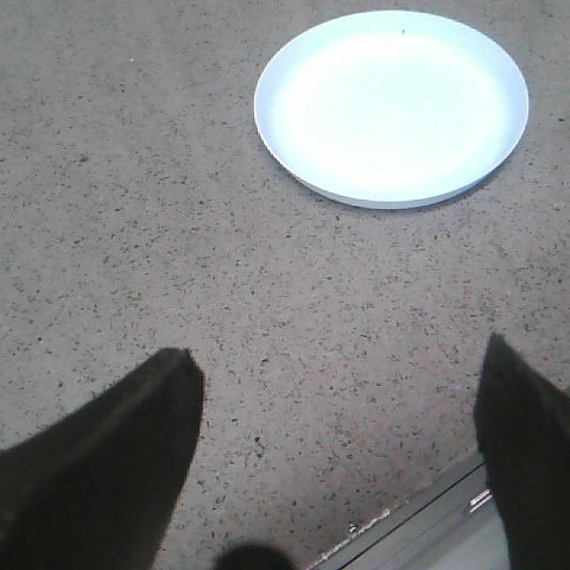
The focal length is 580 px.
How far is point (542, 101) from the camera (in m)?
0.41
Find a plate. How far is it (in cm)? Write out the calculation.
Position in the image: (387, 107)
Edge pixels: (254, 109), (527, 109)
Apparent size = 527 - 254 = 273 px
Physical size ≈ 18.0 cm
Distance from the camera = focal length × physical size / apparent size = 580 × 18.0 / 273 = 38.2 cm
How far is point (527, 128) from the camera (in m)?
0.40
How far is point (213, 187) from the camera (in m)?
0.38
